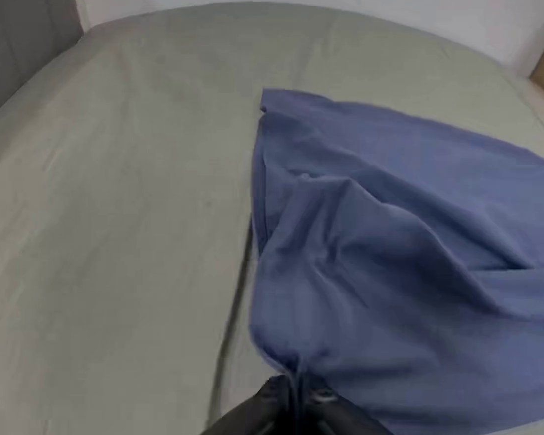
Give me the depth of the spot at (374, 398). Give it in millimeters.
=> ~134 mm
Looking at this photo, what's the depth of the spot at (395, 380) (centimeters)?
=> ~14.0 cm
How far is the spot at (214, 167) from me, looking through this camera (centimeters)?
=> ~23.8 cm
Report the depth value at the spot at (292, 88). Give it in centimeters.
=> ~32.7 cm
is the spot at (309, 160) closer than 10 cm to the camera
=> nope
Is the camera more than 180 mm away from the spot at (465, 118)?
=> yep
